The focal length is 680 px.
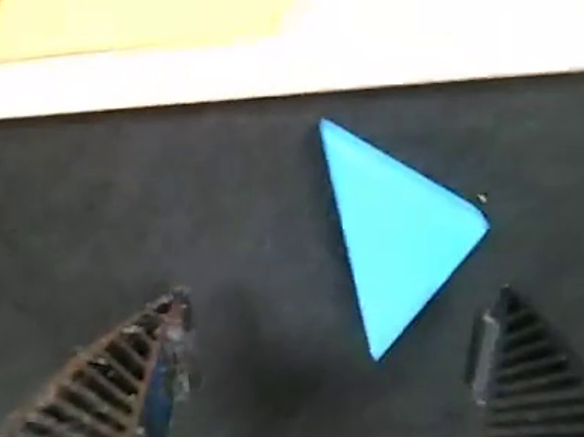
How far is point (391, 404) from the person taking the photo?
6.32 inches

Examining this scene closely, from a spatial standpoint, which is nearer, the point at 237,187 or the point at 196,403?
the point at 237,187

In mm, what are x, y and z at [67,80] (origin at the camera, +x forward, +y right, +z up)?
(115, -38, 24)

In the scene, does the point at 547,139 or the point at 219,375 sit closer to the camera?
the point at 547,139

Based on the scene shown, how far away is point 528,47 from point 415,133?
2.4 centimetres

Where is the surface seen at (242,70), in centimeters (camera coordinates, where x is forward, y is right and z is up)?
(11.6, -0.8, 2.5)

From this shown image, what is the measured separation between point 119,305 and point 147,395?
1.88 inches

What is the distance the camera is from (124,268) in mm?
141

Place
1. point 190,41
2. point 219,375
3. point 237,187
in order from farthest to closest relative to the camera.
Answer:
point 219,375 → point 237,187 → point 190,41

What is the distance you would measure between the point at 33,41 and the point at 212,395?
0.09m

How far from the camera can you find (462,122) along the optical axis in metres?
0.13

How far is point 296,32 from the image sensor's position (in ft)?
0.38

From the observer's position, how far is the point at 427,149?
13.0 cm

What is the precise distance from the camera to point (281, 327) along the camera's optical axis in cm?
14.9

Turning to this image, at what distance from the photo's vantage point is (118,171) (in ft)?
0.43

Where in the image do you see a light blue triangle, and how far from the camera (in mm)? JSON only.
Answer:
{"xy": [402, 231], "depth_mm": 131}

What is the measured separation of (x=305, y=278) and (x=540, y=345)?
50mm

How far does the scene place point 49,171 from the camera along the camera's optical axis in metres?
0.13
